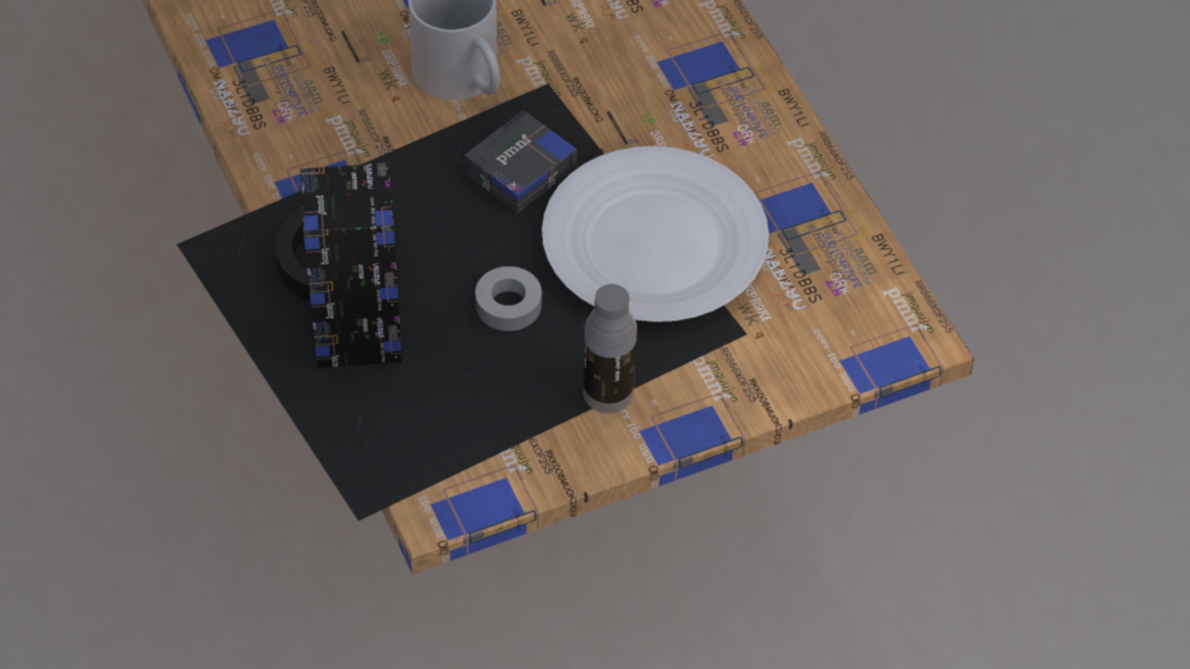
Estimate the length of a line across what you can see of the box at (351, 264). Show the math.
Physical size ≈ 7.6 cm
Edge pixels: (308, 268), (395, 262)
Size in the image = √((395 − 308)² + (268 − 262)²) = 87 px
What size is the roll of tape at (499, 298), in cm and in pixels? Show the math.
Physical size ≈ 5.9 cm
Edge pixels: (476, 298), (540, 298)
Size in the image = 540 − 476 = 64 px
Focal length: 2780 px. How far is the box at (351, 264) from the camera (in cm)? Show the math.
Distance from the camera = focal length × physical size ÷ size in the image = 2780 × 7.6 ÷ 87 = 242.9 cm
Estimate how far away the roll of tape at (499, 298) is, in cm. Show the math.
Distance from the camera = focal length × physical size ÷ size in the image = 2780 × 5.9 ÷ 64 = 256.3 cm
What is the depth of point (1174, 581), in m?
3.149
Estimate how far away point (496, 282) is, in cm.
256.8
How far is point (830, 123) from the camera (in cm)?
355.9
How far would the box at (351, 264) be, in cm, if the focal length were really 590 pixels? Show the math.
Distance from the camera = focal length × physical size ÷ size in the image = 590 × 7.6 ÷ 87 = 51.5 cm
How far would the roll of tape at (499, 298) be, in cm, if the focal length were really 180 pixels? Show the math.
Distance from the camera = focal length × physical size ÷ size in the image = 180 × 5.9 ÷ 64 = 16.6 cm
